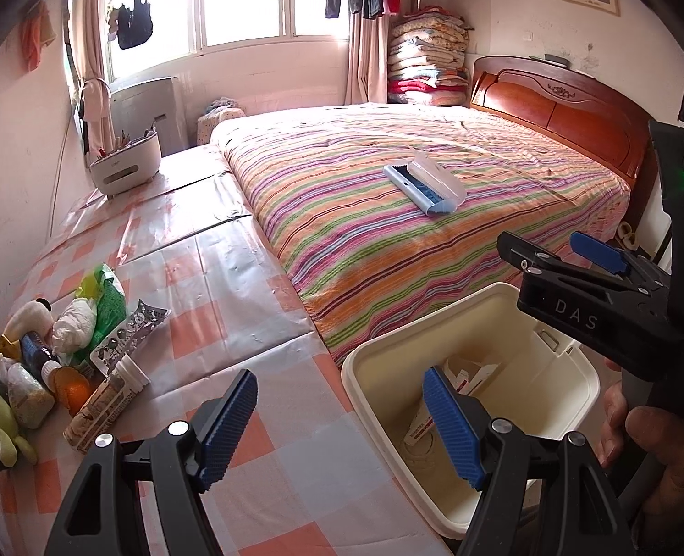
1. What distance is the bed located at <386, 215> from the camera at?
37.4 centimetres
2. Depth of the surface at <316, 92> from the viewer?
232.5 centimetres
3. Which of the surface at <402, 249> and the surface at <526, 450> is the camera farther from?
the surface at <402, 249>
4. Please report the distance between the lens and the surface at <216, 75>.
180.7 centimetres
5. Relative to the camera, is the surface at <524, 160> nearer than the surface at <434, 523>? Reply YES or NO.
NO
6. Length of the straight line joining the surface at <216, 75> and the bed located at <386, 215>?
250.5 centimetres
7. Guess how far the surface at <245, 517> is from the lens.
12.1 centimetres
